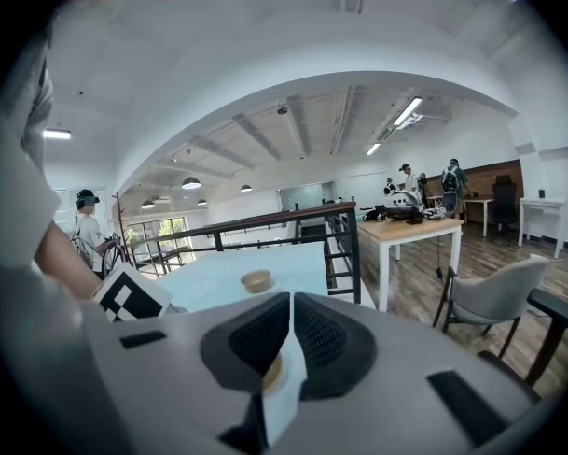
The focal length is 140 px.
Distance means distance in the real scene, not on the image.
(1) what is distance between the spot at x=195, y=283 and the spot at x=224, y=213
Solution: 612.5 centimetres
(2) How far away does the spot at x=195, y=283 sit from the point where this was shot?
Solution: 62.8 centimetres
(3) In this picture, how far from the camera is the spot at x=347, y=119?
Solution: 326.0 centimetres
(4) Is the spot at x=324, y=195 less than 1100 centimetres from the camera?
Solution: yes
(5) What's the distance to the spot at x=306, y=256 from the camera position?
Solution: 75.4 centimetres
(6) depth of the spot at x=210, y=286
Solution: 58.1 centimetres
